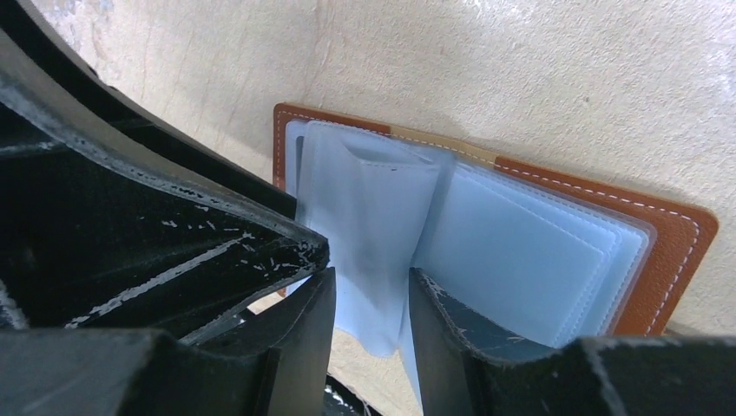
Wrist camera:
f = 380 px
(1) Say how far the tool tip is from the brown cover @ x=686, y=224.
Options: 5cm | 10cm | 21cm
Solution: 10cm
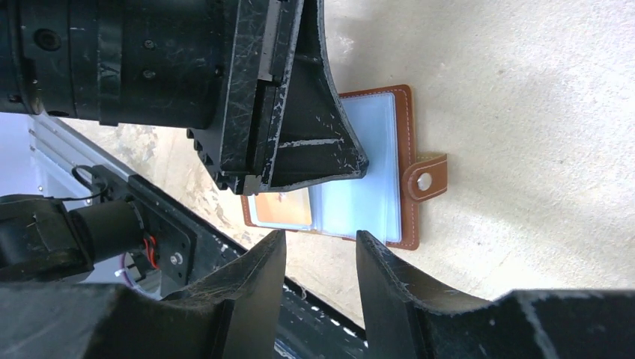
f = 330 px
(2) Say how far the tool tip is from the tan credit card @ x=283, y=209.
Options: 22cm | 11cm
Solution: 11cm
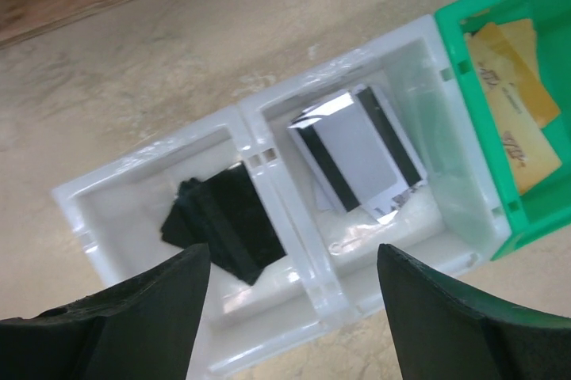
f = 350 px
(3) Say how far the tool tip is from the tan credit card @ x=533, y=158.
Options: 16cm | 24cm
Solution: 24cm
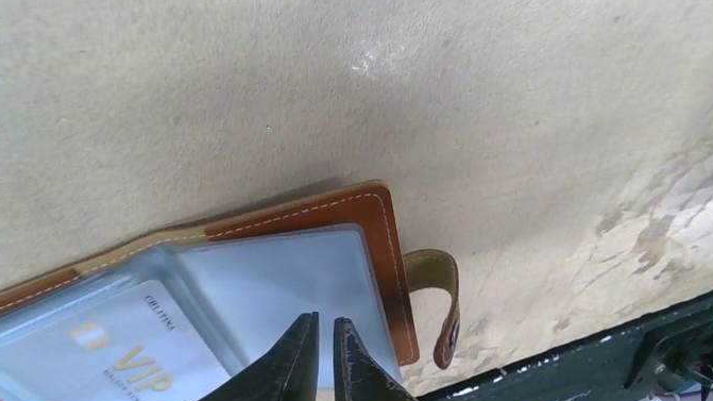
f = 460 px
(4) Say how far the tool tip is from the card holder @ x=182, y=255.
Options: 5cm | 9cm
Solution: 5cm
